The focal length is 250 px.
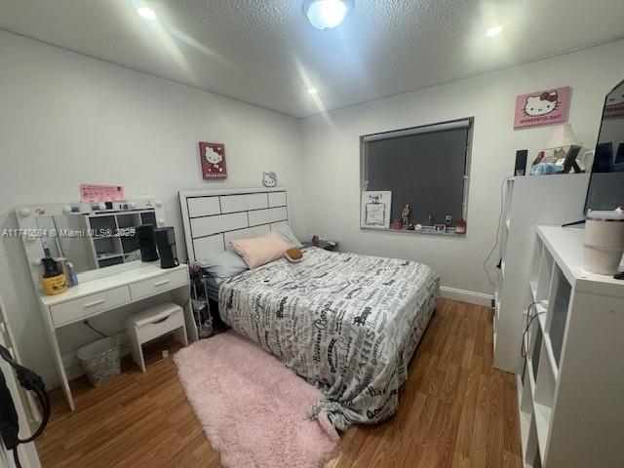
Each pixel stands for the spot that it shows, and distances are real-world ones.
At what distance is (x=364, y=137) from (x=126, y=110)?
8.52 ft

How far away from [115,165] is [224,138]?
1.16 meters

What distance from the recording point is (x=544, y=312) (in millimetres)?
1308

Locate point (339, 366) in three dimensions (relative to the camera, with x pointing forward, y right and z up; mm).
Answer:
(1647, 182, -864)

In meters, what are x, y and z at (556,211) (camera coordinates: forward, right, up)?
(1.58, 1.53, 0.14)

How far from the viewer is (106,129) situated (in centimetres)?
207

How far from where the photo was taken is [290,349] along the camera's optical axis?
1.92 metres

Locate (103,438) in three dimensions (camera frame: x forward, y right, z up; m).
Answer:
(1.50, -1.24, -1.21)

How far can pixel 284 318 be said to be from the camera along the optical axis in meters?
1.92

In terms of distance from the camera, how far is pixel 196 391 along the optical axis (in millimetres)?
1792

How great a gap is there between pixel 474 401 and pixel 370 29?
2578 millimetres

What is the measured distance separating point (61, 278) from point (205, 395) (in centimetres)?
127

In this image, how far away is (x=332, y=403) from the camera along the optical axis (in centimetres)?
160

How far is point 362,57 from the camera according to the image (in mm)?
2100

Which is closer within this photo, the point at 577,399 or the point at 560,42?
the point at 577,399

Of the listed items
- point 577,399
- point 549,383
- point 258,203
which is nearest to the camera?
point 577,399

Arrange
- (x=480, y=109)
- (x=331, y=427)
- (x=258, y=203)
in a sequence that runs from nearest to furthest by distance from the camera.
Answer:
1. (x=331, y=427)
2. (x=480, y=109)
3. (x=258, y=203)

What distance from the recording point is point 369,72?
2391 mm

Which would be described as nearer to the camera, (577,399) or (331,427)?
(577,399)

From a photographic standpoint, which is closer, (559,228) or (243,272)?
(559,228)

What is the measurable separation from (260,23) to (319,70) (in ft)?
2.62

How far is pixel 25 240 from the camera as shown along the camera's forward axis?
5.65 feet

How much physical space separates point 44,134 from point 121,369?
1.87 metres
